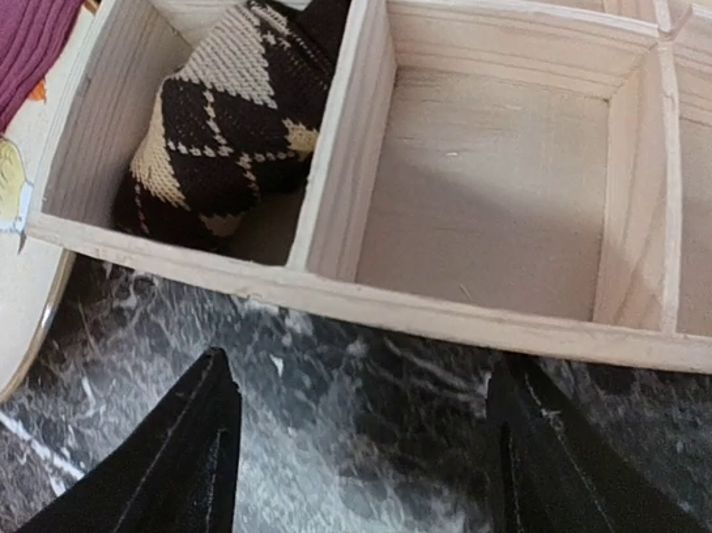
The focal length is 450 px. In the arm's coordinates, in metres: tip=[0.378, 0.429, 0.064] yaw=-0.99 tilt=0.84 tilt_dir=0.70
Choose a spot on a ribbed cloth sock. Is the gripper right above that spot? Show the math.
Ribbed cloth sock: at (28, 16)
Where the gripper would land: (387, 360)
Offset right in the image ≈ -0.157 m
Offset up in the image ≈ 0.135 m
Image right, in the arm's axes = (cos(yaw), sin(yaw)) = (cos(-0.99), sin(-0.99)) = (0.549, -0.836)
Image up, in the arm's axes = (-sin(yaw), cos(yaw)) = (0.836, 0.549)
Move = offset right × image right + offset up × image up = -0.157 × (0.549, -0.836) + 0.135 × (0.836, 0.549) = (0.027, 0.205) m
New position = tip + move = (0.378, 0.429) + (0.027, 0.205) = (0.405, 0.634) m
Distance to move = √(0.027² + 0.205²) = 0.207 m
Lined up (within 0.02 m)? 0.207 ≥ 0.02, so no
